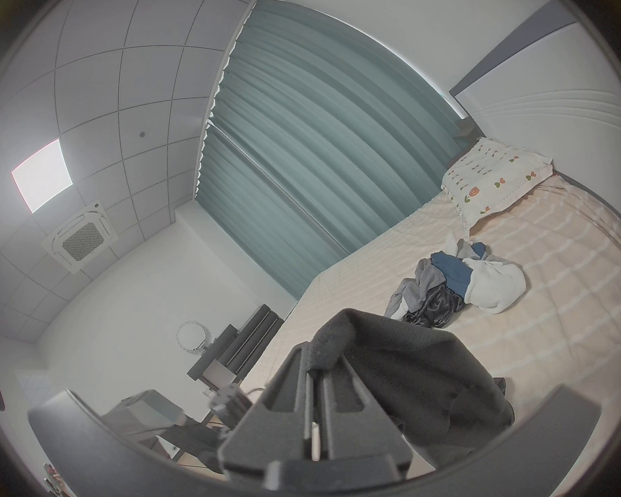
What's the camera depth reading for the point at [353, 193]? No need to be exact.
1.7 m.
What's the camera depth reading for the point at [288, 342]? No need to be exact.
1.2 m.
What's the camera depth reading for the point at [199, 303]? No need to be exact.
2.7 m.
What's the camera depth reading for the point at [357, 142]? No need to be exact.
1.4 m.
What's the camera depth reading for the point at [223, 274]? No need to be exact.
3.1 m.
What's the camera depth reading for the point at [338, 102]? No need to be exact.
1.3 m.
